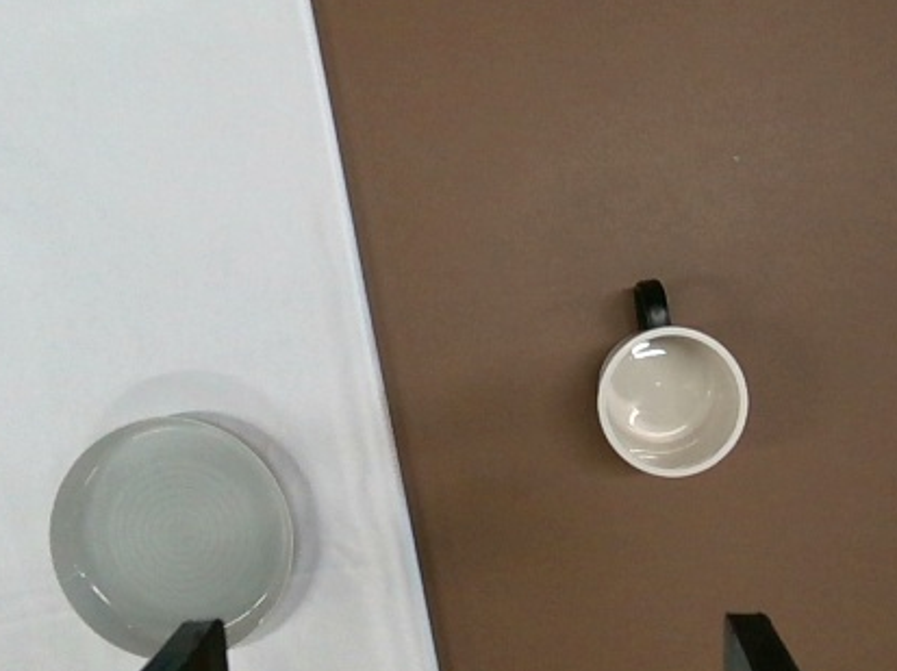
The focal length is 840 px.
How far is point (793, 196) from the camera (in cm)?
60.2
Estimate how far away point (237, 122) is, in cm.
61.7
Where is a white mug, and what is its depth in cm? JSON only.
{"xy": [674, 402], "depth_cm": 60.5}
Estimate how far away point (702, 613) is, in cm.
62.0
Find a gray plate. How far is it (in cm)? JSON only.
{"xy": [172, 533], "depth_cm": 63.1}
